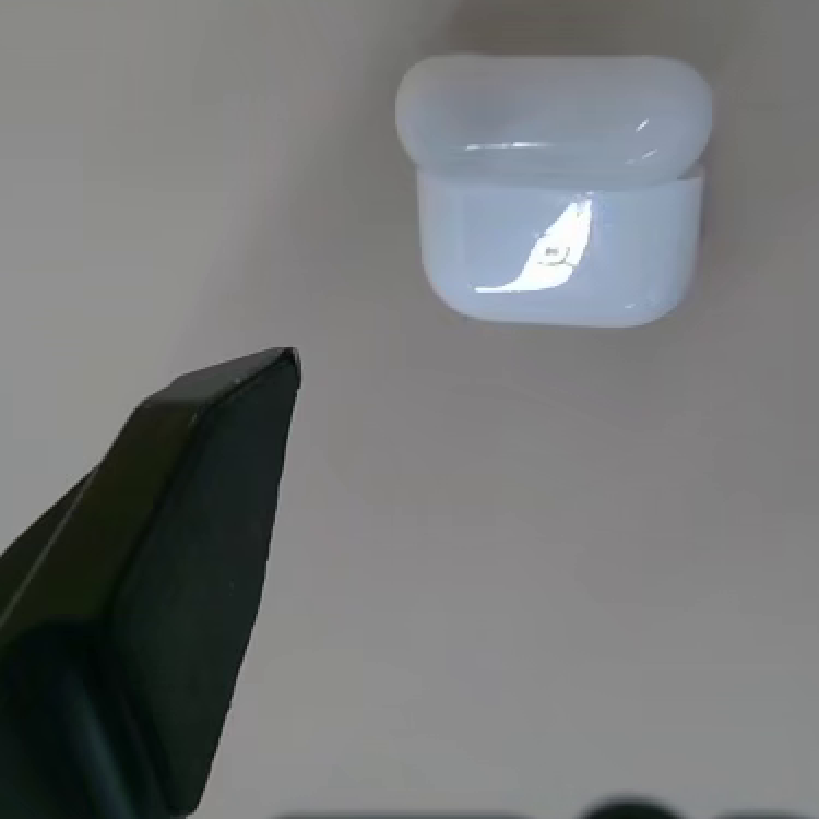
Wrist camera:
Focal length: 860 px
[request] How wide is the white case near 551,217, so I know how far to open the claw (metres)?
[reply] It measures about 0.045 m.
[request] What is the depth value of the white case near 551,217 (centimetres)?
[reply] It's about 13.4 cm away.
